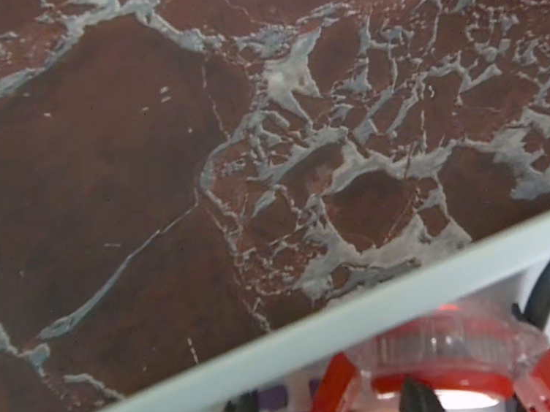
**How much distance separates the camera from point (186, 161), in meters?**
About 0.154 m.

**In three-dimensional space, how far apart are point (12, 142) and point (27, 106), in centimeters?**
It comes to 1.2 cm.

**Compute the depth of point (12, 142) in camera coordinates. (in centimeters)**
The depth is 16.4 cm.

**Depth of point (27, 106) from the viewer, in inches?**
Roughly 6.4 in from the viewpoint.

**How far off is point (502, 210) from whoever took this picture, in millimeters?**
It's about 137 mm away.

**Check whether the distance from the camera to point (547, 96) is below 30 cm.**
yes

